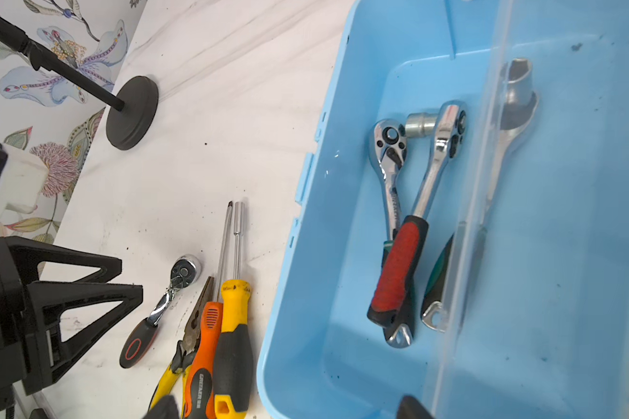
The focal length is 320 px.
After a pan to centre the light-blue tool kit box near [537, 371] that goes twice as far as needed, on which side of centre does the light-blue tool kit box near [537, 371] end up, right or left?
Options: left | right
left
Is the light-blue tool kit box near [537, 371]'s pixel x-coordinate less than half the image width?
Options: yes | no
no
